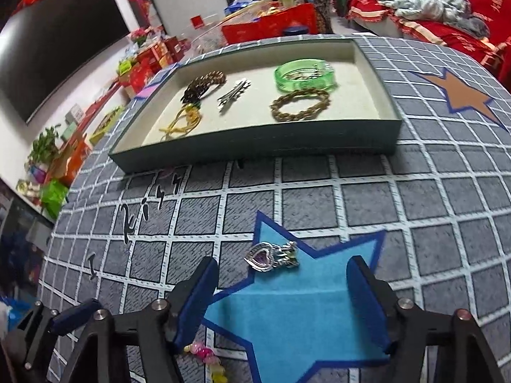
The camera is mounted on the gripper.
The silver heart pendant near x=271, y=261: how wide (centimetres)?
1.7 centimetres

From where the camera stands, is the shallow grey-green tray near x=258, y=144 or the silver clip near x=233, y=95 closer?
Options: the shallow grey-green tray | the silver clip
the shallow grey-green tray

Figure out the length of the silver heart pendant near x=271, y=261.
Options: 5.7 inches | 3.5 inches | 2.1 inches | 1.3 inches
1.3 inches

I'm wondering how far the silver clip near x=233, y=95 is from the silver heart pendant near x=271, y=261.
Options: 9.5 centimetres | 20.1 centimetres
20.1 centimetres

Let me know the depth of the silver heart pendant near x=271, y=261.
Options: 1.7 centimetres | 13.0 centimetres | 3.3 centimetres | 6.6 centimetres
13.0 centimetres

